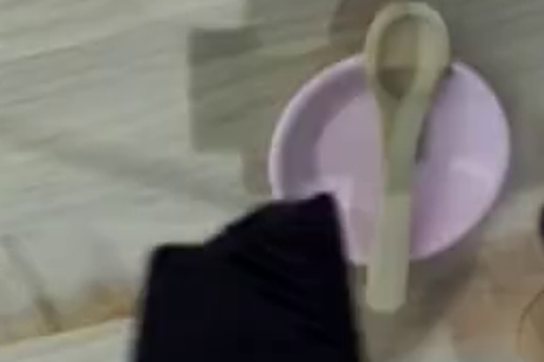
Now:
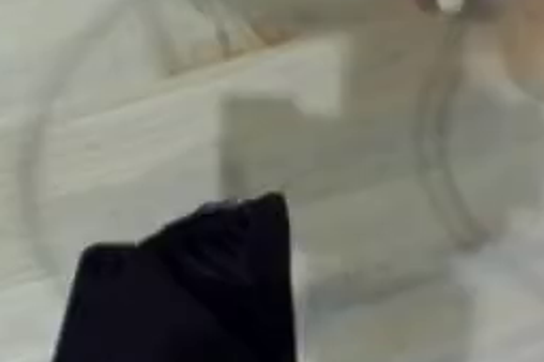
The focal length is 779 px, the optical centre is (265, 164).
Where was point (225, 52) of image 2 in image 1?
[52, 324]
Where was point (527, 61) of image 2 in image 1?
[485, 338]
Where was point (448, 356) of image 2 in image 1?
out of view
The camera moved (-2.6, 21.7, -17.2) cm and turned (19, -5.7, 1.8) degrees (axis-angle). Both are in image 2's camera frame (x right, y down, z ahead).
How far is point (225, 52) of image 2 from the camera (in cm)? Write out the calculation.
Same point in image 1: (52, 324)
Lens distortion: small
With the camera's turn undone = (52, 324) rotated by (-19, 5.7, -1.8) degrees = (121, 624)
Parallax in y = 624 - 52 = 572 px
Pixels from centre = 624 - 164 = 460 px
Depth = (focal length · move down - pixels from centre · move ahead) / parallax = (779 · 21.7 - 460 · (-17.2)) / 572 = (16904.3 - (-7912)) / 572 = 24816.3 / 572 = 43.4 cm
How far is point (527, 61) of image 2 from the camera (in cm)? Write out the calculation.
Same point in image 1: (485, 338)
Lens distortion: small
With the camera's turn undone = (485, 338) rotated by (-19, 5.7, -1.8) degrees = (623, 646)
Parallax in y = 646 - 61 = 585 px
Pixels from centre = 646 - 164 = 482 px
Depth = (focal length · move down - pixels from centre · move ahead) / parallax = (779 · 21.7 - 482 · (-17.2)) / 585 = (16904.3 - (-8290.4)) / 585 = 25194.7 / 585 = 43.1 cm
